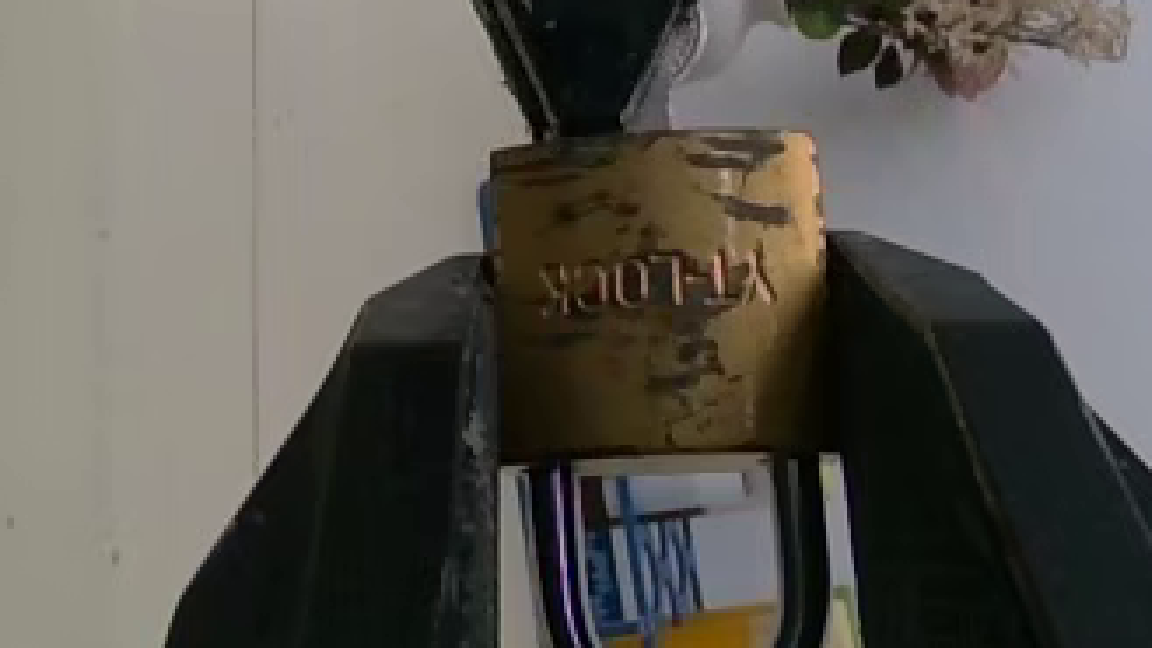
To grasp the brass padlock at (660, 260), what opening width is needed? ~23mm
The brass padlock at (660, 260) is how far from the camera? ~96mm
